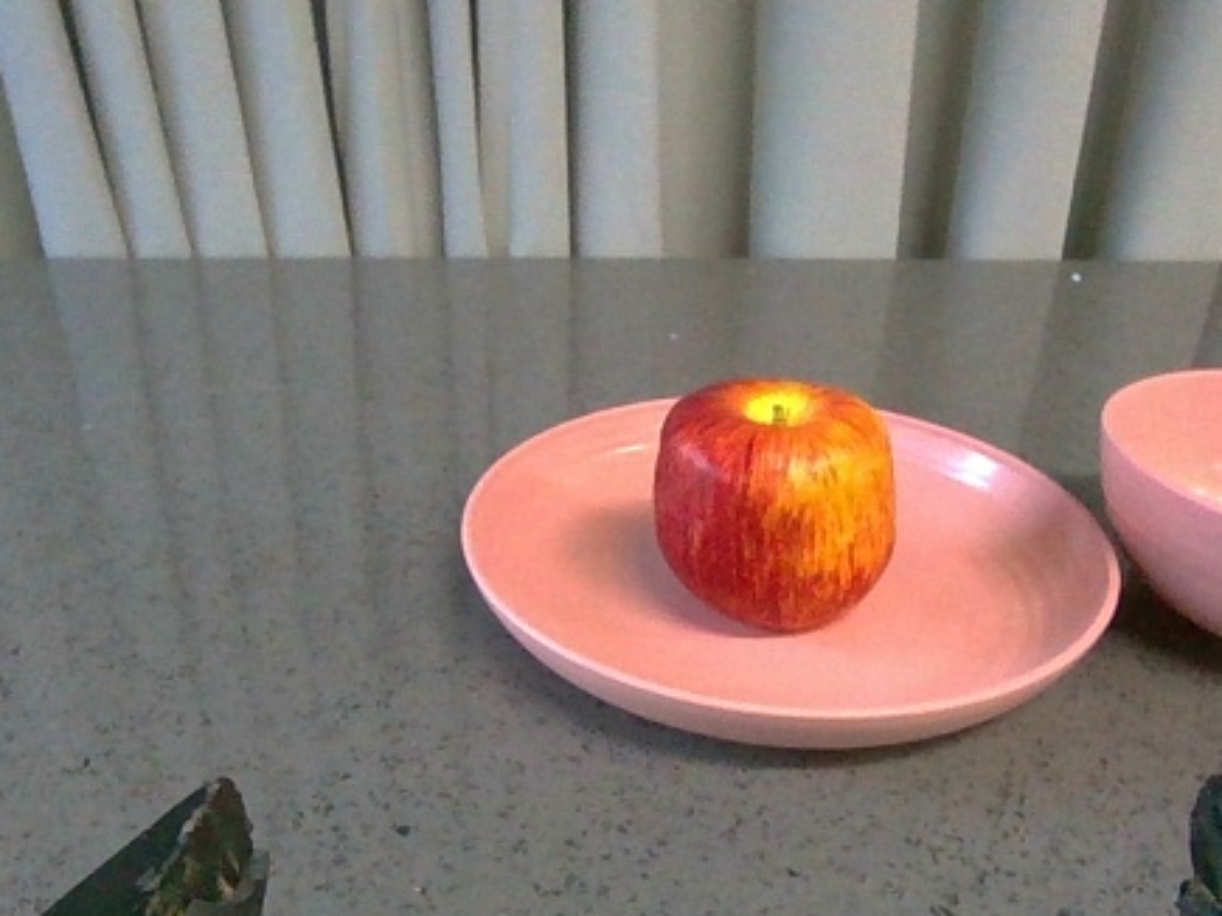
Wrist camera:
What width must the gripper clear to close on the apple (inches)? 2.7 inches.
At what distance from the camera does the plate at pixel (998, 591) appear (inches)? 13.9 inches.
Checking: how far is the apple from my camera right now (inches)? 11.7 inches.
